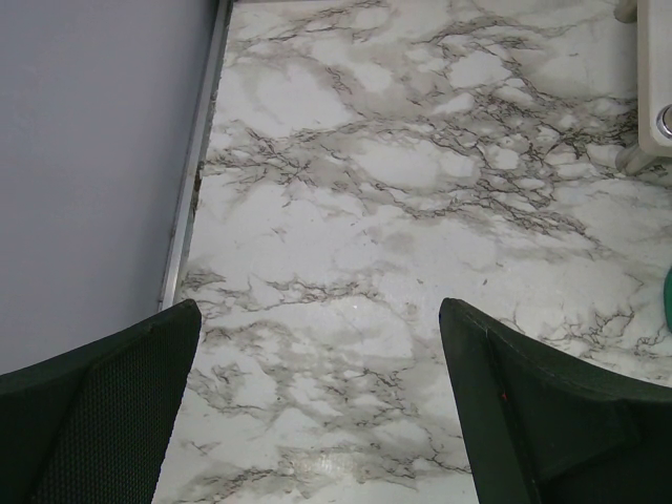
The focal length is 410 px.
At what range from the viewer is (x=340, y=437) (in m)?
0.339

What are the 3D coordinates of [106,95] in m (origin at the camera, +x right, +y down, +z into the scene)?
(-0.181, -0.126, 0.316)

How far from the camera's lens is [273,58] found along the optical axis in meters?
0.431

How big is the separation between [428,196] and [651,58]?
0.649 ft

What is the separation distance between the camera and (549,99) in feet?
1.265

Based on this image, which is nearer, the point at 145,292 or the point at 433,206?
the point at 433,206

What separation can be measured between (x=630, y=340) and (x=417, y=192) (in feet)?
0.701

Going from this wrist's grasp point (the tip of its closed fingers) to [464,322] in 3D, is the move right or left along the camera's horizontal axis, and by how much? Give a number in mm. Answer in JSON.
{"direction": "right", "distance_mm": 44}

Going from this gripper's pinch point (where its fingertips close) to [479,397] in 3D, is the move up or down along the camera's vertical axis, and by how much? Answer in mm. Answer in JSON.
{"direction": "down", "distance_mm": 19}

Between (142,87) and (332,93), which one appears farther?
(332,93)

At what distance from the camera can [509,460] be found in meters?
0.091

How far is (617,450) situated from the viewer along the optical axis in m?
0.057

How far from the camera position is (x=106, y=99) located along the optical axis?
0.317 meters

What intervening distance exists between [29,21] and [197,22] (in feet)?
0.755

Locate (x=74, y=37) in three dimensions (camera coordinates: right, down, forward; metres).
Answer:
(-0.182, -0.151, 0.279)

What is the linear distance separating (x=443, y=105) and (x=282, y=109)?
0.159 meters

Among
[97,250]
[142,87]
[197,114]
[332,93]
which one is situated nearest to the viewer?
[97,250]

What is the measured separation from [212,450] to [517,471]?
32.2 centimetres

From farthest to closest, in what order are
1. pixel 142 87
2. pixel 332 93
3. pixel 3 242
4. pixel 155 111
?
pixel 332 93, pixel 155 111, pixel 142 87, pixel 3 242

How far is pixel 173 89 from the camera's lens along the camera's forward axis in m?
0.410

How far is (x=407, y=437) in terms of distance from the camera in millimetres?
333

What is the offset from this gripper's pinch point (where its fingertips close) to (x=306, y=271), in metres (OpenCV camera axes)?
(-0.023, -0.006, 0.226)

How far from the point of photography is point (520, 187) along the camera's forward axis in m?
0.370

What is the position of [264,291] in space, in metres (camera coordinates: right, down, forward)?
(-0.069, 0.031, 0.375)

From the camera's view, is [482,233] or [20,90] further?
[482,233]

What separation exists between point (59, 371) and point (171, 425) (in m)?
0.049

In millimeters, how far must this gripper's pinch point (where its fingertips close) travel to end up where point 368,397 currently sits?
220
